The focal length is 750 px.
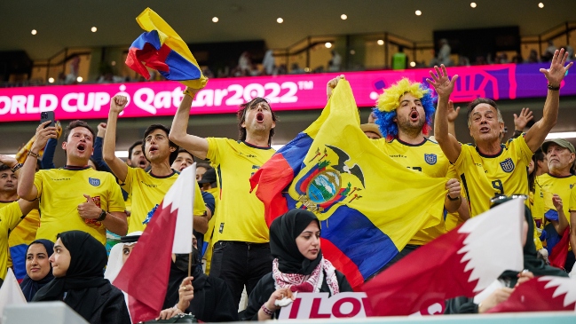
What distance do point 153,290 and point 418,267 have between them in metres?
1.34

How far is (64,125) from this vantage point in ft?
51.8

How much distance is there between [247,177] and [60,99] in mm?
11503

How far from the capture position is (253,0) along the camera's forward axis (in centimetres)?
1881

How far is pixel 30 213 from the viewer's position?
6512 millimetres

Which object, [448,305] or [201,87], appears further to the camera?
[201,87]

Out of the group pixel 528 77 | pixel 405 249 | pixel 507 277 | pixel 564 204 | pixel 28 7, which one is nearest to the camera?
pixel 507 277

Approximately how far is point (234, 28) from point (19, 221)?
14492 millimetres

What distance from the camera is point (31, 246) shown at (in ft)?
17.0

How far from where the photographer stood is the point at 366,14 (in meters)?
19.0

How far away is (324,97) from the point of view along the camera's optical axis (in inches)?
587

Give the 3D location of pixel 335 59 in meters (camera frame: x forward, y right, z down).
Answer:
(17.19, 1.09, -2.34)

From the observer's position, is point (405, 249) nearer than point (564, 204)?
Yes

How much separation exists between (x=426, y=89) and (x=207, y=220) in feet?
6.43

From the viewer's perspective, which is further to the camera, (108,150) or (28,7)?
(28,7)

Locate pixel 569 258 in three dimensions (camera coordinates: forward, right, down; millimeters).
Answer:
(6352, 2367, 814)

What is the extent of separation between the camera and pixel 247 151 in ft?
18.1

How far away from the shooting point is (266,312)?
3910 millimetres

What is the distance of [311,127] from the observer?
217 inches

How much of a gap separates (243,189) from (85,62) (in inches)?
629

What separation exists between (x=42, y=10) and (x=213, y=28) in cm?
437

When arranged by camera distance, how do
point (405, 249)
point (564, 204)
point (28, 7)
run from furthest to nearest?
point (28, 7) > point (564, 204) > point (405, 249)

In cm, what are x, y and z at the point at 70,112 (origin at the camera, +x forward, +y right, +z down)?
(1566, -451, -103)
